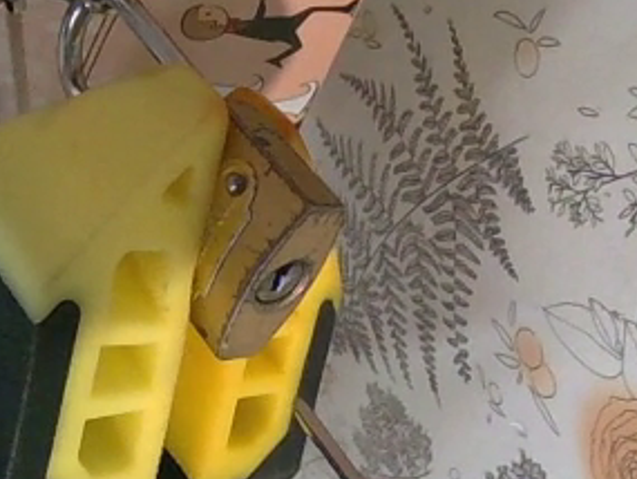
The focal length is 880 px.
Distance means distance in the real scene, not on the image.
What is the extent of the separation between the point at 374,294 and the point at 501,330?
76 millimetres

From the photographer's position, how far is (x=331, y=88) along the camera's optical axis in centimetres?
27.5

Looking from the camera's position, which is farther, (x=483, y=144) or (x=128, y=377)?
(x=483, y=144)

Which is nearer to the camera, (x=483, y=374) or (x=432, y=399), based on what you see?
(x=483, y=374)

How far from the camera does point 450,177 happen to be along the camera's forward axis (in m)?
0.217

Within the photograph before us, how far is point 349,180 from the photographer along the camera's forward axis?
279 mm

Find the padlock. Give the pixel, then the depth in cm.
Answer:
[267, 242], 12.1 cm

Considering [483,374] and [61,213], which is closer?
[61,213]

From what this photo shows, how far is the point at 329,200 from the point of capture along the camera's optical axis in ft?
0.404

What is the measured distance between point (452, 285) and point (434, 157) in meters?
0.034

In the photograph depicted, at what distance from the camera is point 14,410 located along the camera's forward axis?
11.6 centimetres

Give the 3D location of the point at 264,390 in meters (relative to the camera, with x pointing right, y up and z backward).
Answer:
(-0.009, -0.025, -0.147)

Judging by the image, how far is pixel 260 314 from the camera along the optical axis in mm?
129

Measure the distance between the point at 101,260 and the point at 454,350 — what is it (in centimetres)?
13.7

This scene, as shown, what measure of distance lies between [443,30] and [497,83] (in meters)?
0.025

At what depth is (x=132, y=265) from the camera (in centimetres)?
12.5

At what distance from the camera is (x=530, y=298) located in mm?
194

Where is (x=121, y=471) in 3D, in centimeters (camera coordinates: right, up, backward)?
(-2.8, -3.4, -12.9)
